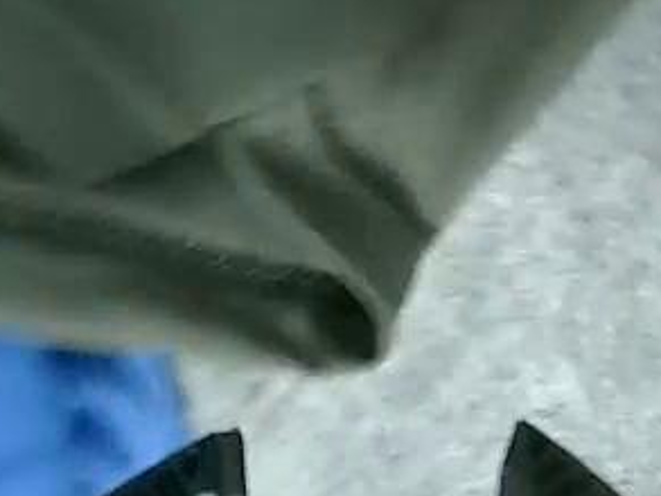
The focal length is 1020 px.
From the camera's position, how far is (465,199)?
176 millimetres

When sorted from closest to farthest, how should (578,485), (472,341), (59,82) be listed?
(578,485)
(59,82)
(472,341)

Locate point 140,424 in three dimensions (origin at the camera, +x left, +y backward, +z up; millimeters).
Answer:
(32, -168, -30)

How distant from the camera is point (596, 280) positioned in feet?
0.608

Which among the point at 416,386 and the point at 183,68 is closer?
the point at 183,68

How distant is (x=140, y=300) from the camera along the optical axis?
0.545ft

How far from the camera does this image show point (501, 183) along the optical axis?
17.5 cm

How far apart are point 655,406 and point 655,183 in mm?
46

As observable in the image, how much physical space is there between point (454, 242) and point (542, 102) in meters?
0.028

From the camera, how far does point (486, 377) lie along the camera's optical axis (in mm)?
190

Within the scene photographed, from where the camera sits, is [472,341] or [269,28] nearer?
[269,28]

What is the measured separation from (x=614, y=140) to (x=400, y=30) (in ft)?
0.140

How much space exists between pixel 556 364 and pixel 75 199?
0.093 meters

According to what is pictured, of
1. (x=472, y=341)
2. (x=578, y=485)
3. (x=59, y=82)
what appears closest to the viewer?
(x=578, y=485)

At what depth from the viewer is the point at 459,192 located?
6.89 inches

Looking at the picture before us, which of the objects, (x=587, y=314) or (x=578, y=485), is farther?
(x=587, y=314)

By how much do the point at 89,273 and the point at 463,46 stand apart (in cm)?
7.0

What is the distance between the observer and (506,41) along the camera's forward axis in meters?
0.166

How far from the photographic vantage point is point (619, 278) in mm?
186

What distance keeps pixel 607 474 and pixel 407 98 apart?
89mm

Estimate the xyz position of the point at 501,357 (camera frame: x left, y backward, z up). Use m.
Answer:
(-0.032, -0.189, -0.020)

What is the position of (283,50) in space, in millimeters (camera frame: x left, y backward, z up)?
(7, -161, 31)

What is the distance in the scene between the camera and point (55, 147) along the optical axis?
16.0 cm
